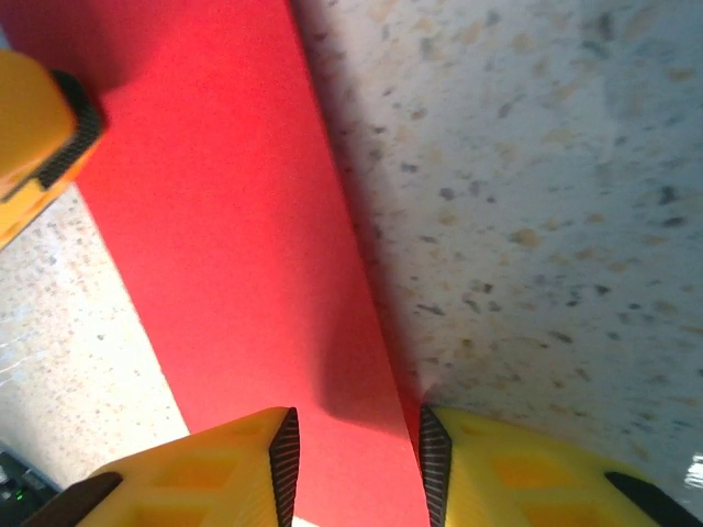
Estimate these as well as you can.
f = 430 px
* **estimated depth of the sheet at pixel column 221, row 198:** 3.9 in
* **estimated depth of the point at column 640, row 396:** 2.6 in
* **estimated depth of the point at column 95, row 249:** 5.9 in
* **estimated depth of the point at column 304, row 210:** 3.5 in
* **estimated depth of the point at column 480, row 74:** 2.4 in
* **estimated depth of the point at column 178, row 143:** 3.9 in
